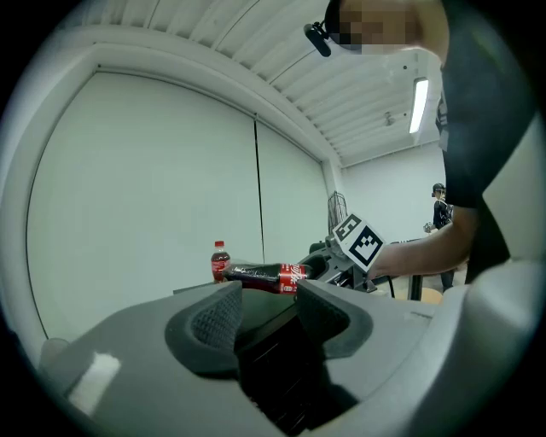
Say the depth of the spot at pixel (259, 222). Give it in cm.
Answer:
112.8
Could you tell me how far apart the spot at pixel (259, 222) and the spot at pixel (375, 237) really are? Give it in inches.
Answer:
39.1
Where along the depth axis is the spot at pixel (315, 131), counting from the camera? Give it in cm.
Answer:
188.8
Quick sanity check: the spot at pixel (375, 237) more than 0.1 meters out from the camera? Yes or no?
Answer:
Yes.
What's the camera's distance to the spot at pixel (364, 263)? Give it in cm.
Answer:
18.0
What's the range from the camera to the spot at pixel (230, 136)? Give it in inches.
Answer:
40.1
